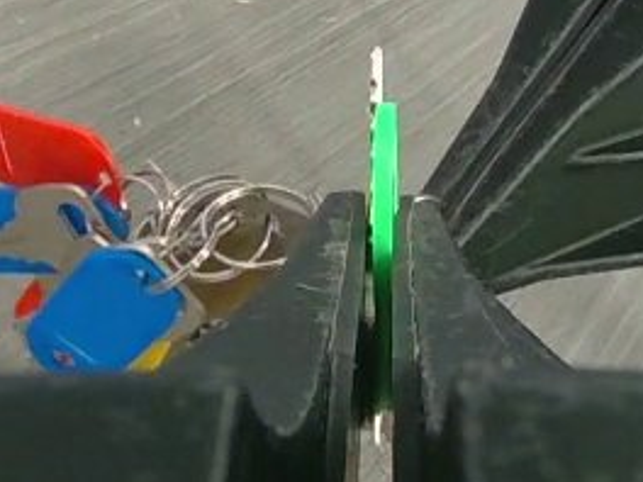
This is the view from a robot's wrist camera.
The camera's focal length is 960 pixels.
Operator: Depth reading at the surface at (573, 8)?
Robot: 178 mm
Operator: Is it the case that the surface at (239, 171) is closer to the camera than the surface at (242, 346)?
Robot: no
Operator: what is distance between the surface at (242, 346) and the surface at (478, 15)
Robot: 496 mm
